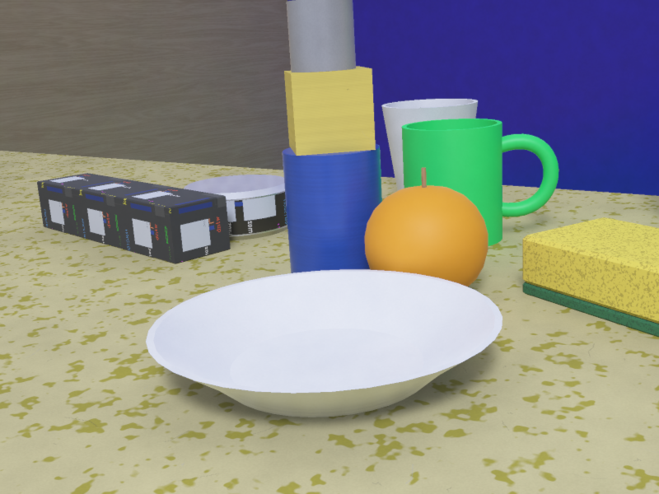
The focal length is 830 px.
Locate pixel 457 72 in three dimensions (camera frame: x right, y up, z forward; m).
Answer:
(0.583, 0.792, 3.770)

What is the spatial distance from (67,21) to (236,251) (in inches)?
127.73

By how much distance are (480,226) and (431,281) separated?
0.152 feet

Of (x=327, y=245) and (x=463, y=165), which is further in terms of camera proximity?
(x=463, y=165)

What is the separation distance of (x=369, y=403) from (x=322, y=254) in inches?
6.37

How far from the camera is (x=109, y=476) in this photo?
0.921 ft

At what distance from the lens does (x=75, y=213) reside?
2.077ft

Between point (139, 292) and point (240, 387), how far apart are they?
21.5cm

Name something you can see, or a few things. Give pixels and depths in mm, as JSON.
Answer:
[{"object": "cylinder", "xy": [330, 207], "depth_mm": 451}, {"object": "plate", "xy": [324, 338], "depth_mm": 384}]

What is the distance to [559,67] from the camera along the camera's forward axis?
3428 mm

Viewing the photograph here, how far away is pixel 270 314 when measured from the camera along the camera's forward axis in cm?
40.0

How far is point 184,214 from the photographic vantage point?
1.778 feet

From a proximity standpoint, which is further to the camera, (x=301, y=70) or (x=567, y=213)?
(x=567, y=213)

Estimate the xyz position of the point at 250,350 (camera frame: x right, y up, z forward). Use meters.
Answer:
(-0.036, -0.047, 0.375)

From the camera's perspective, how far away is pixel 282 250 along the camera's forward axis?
562 mm

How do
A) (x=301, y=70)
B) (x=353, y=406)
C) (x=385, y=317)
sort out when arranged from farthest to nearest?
(x=301, y=70)
(x=385, y=317)
(x=353, y=406)

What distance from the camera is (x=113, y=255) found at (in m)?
0.576

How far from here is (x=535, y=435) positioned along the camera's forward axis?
0.953ft
